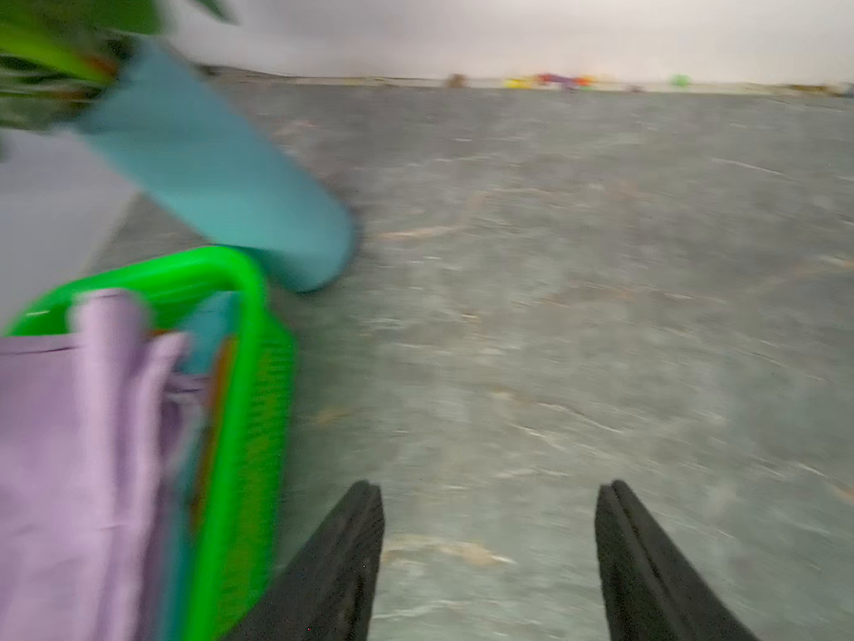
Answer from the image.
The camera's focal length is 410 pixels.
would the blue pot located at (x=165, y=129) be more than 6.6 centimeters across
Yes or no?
Yes.
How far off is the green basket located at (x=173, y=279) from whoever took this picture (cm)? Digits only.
34.3
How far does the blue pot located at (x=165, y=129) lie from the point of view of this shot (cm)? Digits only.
26.1
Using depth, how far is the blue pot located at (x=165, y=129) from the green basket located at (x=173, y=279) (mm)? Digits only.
134
